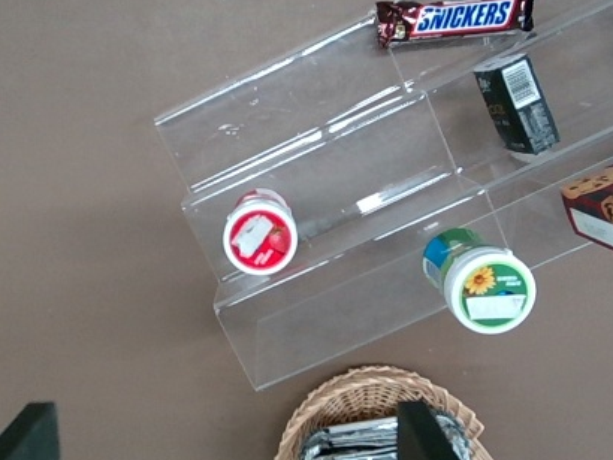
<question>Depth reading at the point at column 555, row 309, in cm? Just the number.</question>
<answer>61.9</answer>
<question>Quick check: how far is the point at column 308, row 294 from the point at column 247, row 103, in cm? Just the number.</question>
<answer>19.9</answer>
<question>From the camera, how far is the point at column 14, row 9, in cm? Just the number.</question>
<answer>53.2</answer>
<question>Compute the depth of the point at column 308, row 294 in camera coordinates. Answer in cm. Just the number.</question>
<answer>60.0</answer>
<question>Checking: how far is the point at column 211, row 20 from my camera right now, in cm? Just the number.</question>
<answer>54.1</answer>
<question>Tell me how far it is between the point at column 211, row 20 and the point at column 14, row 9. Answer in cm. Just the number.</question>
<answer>18.4</answer>
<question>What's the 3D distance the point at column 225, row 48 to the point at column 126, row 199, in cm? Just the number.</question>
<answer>17.6</answer>
